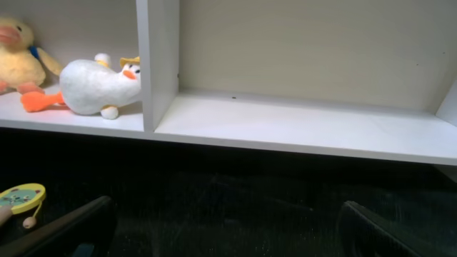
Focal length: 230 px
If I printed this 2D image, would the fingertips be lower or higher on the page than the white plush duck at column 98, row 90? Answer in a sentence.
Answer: In the 2D image, the fingertips appear lower than the white plush duck at column 98, row 90.
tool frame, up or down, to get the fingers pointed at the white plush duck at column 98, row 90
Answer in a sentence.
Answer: Move the gripper down.
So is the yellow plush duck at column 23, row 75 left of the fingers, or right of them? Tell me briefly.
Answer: Going by the photo, left.
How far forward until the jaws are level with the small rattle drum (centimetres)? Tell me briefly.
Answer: Around 13.4 centimeters to go.
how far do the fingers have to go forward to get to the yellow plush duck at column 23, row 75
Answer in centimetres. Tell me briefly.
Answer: Approximately 28.0 centimeters.
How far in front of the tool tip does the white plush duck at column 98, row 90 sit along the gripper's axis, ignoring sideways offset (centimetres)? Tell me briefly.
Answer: Something like 21.5 centimeters.
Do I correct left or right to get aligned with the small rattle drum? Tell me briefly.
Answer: Left.
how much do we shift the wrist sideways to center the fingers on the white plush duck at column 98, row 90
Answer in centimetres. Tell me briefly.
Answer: Looks like 17.1 centimeters left.
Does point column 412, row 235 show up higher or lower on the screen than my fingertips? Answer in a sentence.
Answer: In the shot, point column 412, row 235 appears lower than the fingertips.
